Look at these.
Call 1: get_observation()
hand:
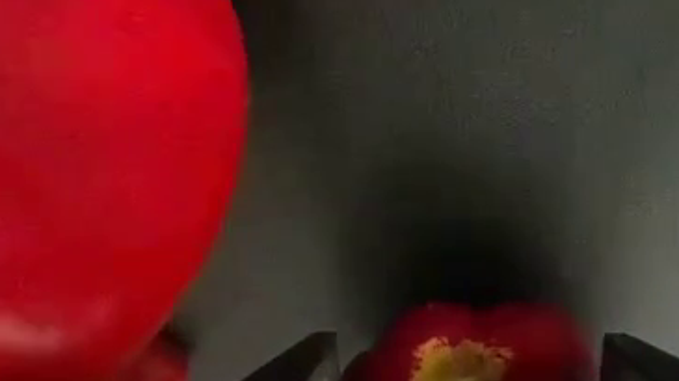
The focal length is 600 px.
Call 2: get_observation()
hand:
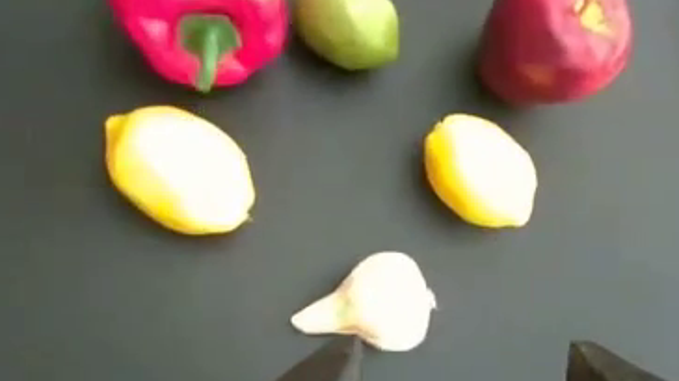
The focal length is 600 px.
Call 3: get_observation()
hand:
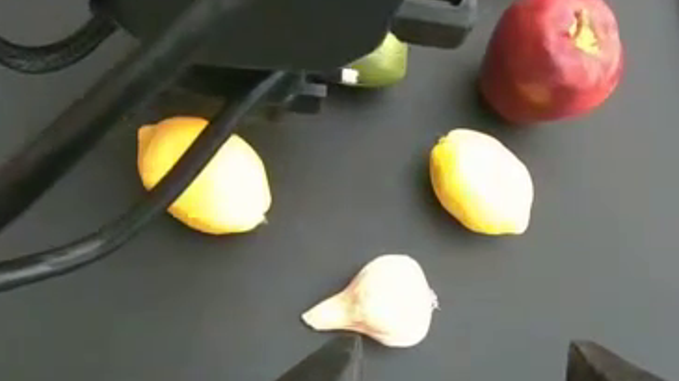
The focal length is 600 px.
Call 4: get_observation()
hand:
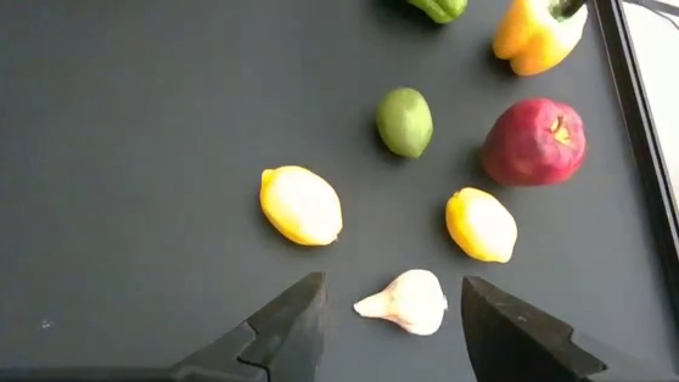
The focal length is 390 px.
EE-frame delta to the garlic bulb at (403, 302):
right: 2.0 cm, then down: 10.2 cm, then forward: 15.4 cm
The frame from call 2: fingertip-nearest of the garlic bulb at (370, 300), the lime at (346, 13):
the garlic bulb
